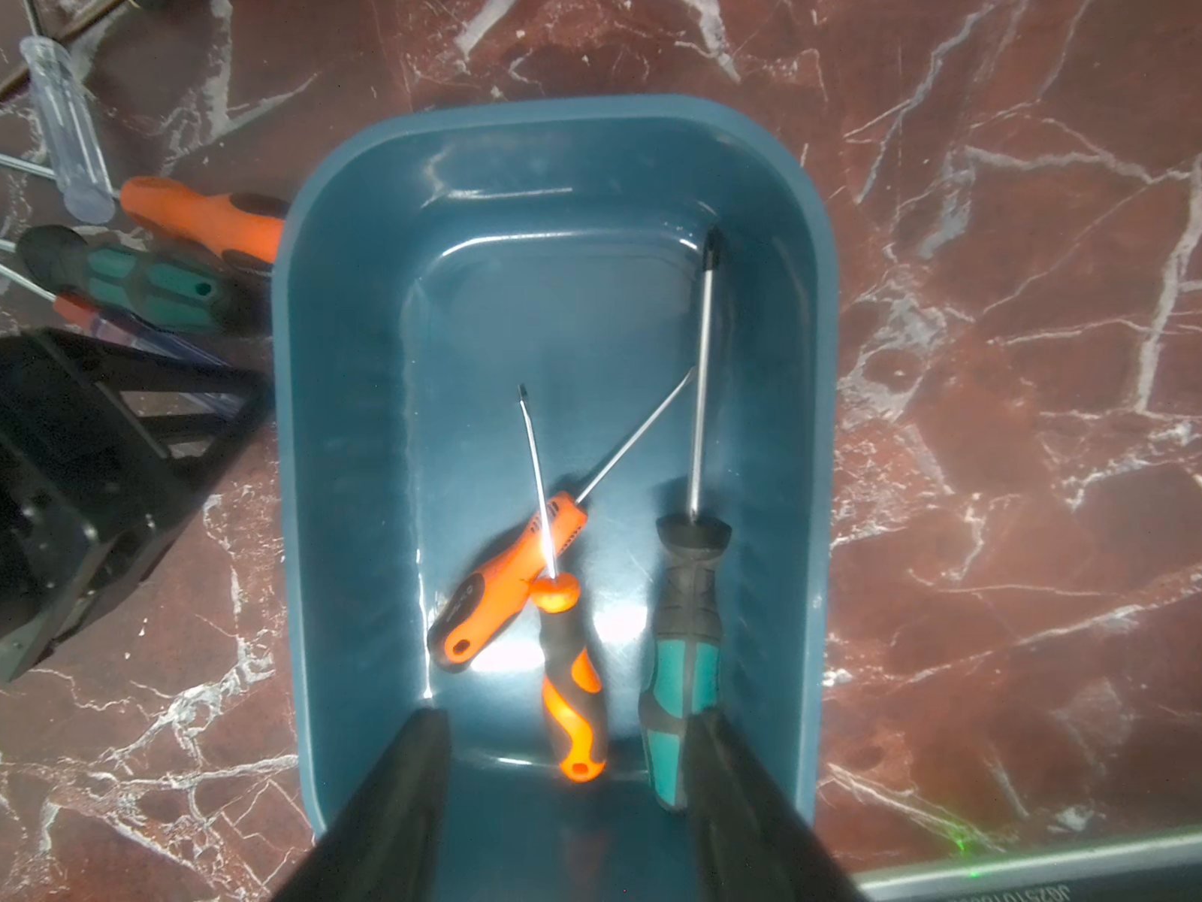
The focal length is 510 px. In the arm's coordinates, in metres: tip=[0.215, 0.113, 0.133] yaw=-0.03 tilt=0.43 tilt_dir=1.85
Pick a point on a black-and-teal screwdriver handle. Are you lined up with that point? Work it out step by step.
Black-and-teal screwdriver handle: pixel (683, 690)
Going straight down, the gripper lands at: (606, 556)
Gap right in the picture ≈ 0.030 m
Gap up in the picture ≈ -0.038 m
Picture right, in the arm's axes = (cos(yaw), sin(yaw)) = (cos(-0.03), sin(-0.03)) = (1.000, -0.030)
Picture up, in the arm's axes = (-sin(yaw), cos(yaw)) = (0.030, 1.000)
Move = gap right × picture right + gap up × picture up = 0.030 × (1.000, -0.030) + (-0.038) × (0.030, 1.000) = (0.029, -0.039) m
Goal = tip + move = (0.215, 0.113) + (0.029, -0.039) = (0.244, 0.074) m
Length of the move = √(0.029² + (-0.039)²) = 0.049 m
Lined up (within 0.02 m)? 0.049 ≥ 0.02, so no
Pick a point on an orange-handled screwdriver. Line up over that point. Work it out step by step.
Orange-handled screwdriver: pixel (493, 593)
Going straight down, the gripper lands at: (606, 556)
Gap right in the picture ≈ -0.044 m
Gap up in the picture ≈ -0.010 m
Picture right, in the arm's axes = (cos(yaw), sin(yaw)) = (cos(-0.03), sin(-0.03)) = (1.000, -0.030)
Picture up, in the arm's axes = (-sin(yaw), cos(yaw)) = (0.030, 1.000)
Move = gap right × picture right + gap up × picture up = -0.044 × (1.000, -0.030) + (-0.010) × (0.030, 1.000) = (-0.044, -0.009) m
Goal = tip + move = (0.215, 0.113) + (-0.044, -0.009) = (0.171, 0.104) m
Length of the move = √((-0.044)² + (-0.009)²) = 0.045 m
Lined up before moving (within 0.02 m)? 0.045 ≥ 0.02, so no
